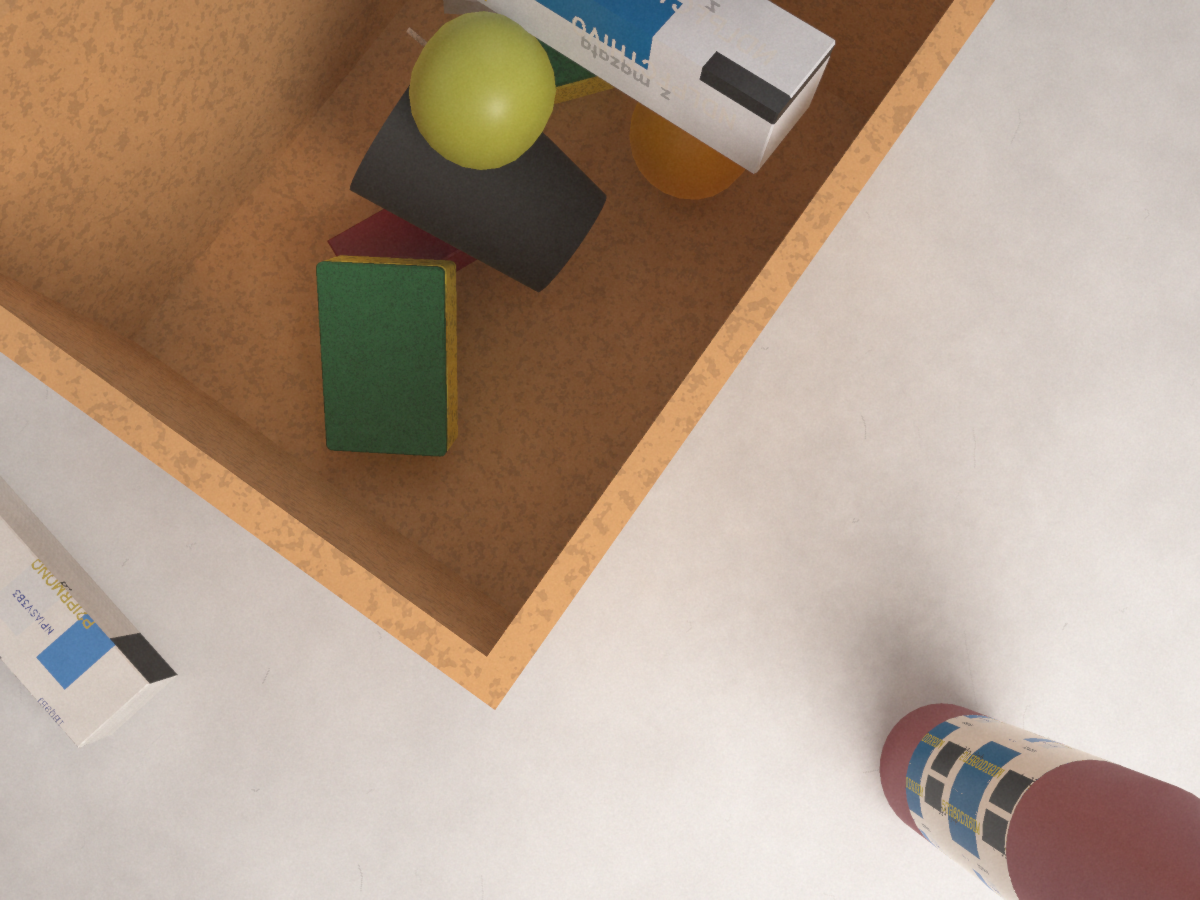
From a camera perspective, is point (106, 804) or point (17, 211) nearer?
point (17, 211)

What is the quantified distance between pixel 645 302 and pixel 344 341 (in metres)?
0.179

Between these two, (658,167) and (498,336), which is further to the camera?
(498,336)

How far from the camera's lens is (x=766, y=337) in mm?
556

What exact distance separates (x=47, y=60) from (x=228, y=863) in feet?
1.342

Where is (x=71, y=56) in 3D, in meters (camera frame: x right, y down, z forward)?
(-0.212, -0.158, 0.367)

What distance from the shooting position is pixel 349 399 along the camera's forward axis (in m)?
0.494

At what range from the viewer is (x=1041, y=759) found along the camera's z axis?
39.9 centimetres

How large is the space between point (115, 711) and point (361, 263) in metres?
0.266

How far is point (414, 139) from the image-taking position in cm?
43.1

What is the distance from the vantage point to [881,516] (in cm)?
54.7

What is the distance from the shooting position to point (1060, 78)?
58.5 cm

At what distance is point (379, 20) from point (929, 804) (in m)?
0.537

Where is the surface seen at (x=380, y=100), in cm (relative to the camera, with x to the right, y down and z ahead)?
(-13.4, -21.3, 55.9)

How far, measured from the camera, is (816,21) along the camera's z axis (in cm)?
52.5

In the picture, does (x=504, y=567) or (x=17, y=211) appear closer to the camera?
(x=17, y=211)

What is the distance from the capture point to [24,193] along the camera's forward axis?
390mm
